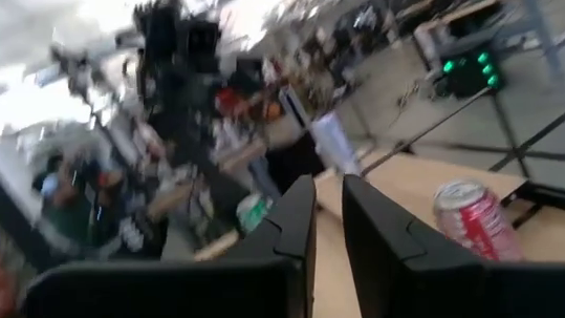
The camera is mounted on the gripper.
Query: Before approaching the red can, how far must I move horizontally and vertically to be lined up?
Result: right: 16.3 centimetres, down: 14.1 centimetres
Query: What is the depth gap between the gripper fingertips and the red can, along the approach direction only?
Result: approximately 18.1 centimetres
